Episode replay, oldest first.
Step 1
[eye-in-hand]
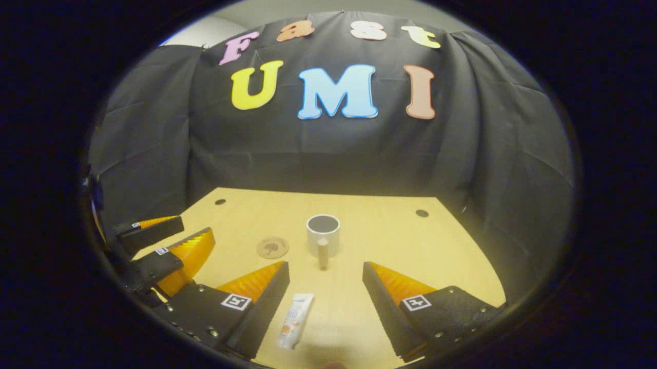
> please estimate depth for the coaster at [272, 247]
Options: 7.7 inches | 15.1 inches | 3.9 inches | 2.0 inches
15.1 inches
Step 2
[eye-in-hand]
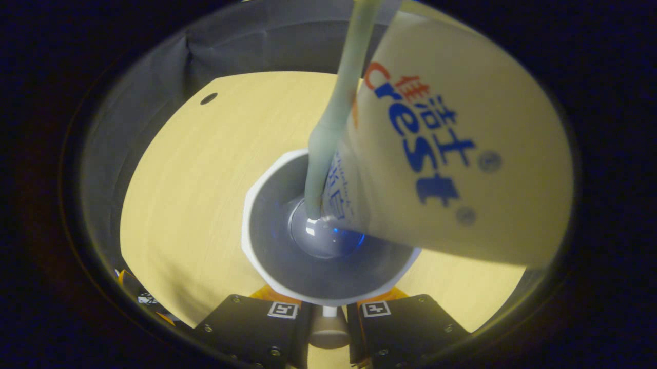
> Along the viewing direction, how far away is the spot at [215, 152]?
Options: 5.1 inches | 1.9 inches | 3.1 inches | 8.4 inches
8.4 inches
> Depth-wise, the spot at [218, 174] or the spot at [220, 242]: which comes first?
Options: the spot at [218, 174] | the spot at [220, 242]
the spot at [220, 242]
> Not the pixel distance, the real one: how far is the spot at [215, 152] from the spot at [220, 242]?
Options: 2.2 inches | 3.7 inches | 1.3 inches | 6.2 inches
6.2 inches
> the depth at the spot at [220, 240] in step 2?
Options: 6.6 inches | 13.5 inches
6.6 inches
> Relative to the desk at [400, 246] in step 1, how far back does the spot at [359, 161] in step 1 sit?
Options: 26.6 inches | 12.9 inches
12.9 inches
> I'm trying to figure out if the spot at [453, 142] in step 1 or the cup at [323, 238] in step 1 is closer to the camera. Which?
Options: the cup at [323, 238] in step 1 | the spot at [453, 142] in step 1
the cup at [323, 238] in step 1
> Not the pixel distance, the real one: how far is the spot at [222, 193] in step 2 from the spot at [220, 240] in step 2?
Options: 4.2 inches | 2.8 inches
2.8 inches
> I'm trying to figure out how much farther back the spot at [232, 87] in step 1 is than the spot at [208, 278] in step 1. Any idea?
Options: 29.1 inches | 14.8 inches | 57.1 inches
14.8 inches
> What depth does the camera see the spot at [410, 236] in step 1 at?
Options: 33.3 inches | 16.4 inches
16.4 inches
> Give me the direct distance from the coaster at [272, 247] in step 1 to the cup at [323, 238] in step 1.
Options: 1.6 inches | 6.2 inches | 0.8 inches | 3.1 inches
6.2 inches
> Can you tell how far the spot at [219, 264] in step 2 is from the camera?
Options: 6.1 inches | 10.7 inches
6.1 inches
